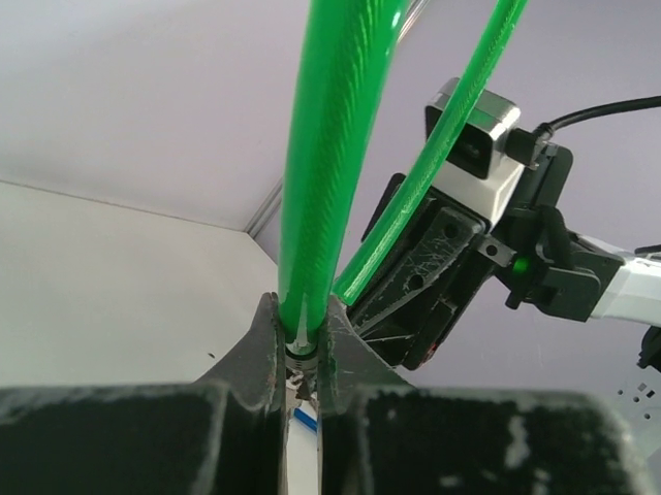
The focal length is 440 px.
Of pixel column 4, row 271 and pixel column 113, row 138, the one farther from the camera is pixel column 113, row 138.
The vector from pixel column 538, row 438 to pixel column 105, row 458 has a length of 3.1 cm.
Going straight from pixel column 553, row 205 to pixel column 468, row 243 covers 12.3 cm.
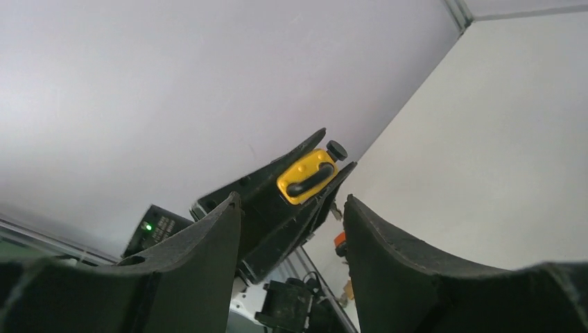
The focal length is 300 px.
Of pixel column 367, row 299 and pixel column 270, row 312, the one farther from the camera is pixel column 270, row 312.
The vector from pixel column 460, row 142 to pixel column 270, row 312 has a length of 46.3 cm.
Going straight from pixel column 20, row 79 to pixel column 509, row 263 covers 83.7 cm.
